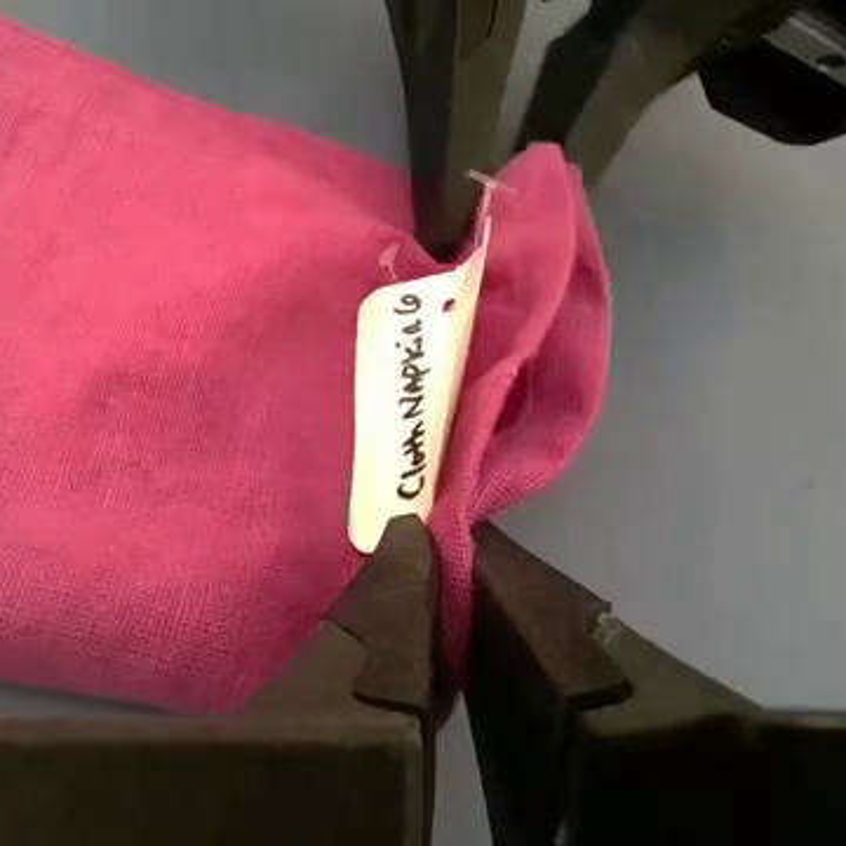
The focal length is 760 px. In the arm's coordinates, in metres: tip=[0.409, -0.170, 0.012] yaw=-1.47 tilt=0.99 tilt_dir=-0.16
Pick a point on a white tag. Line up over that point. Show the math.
White tag: pixel (405, 410)
Going straight down, the gripper lands at: (391, 601)
Gap right in the picture ≈ -0.006 m
Gap up in the picture ≈ 0.023 m
Picture right, in the arm's axes = (cos(yaw), sin(yaw)) = (cos(-1.47), sin(-1.47)) = (0.101, -0.995)
Picture up, in the arm's axes = (-sin(yaw), cos(yaw)) = (0.995, 0.101)
Move = gap right · picture right + gap up · picture up = -0.006 · (0.101, -0.995) + 0.023 · (0.995, 0.101) = (0.022, 0.008) m
Target = tip + move = (0.409, -0.170) + (0.022, 0.008) = (0.431, -0.162) m
Length of the move = √(0.022² + 0.008²) = 0.023 m
Already lined up (within 0.02 m)? 0.023 ≥ 0.02, so no
